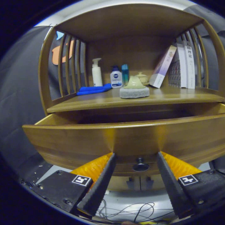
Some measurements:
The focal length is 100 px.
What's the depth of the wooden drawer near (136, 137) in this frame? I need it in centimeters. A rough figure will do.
Maybe 12 centimeters.
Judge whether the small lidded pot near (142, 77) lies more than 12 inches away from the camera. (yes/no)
Yes
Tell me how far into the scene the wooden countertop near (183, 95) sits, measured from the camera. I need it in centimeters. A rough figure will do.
Looks like 21 centimeters.
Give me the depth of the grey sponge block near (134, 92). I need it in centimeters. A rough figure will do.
21 centimeters.
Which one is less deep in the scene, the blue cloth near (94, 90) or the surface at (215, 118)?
That's the surface at (215, 118).
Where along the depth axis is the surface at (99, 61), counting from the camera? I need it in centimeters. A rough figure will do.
About 47 centimeters from the camera.
